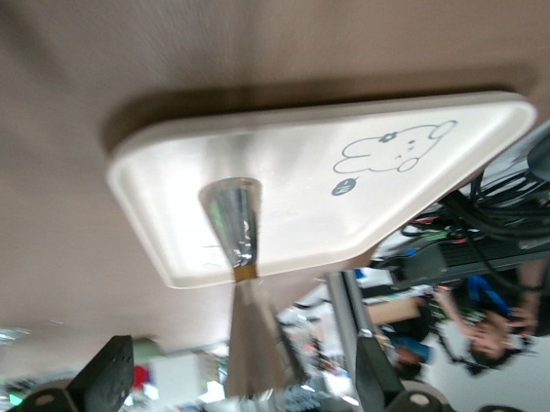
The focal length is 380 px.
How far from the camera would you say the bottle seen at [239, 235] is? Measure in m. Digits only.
0.218
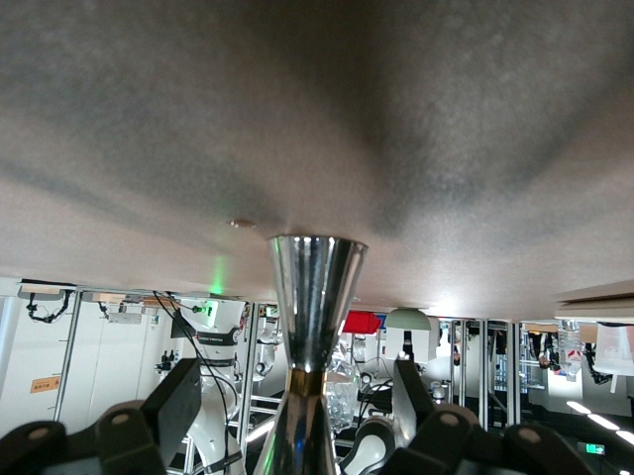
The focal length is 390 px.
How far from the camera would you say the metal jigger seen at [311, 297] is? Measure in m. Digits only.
0.143
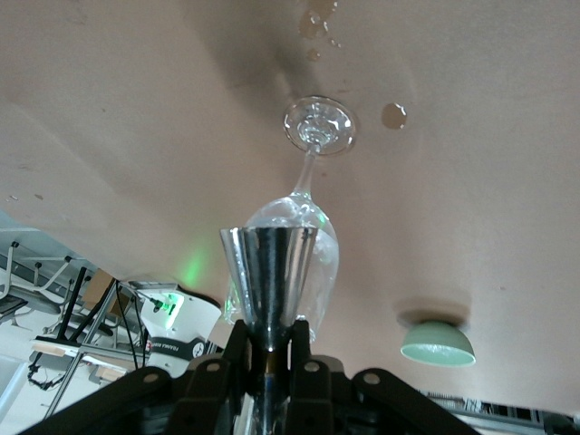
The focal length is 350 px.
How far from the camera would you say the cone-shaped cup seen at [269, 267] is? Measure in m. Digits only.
0.130
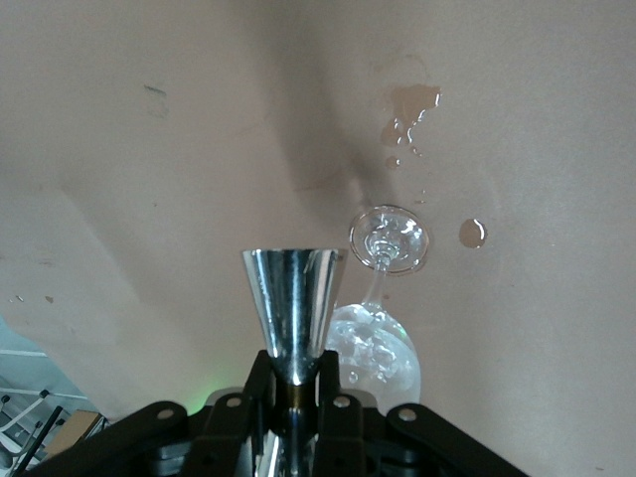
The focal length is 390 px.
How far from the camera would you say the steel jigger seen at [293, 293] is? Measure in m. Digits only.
0.129
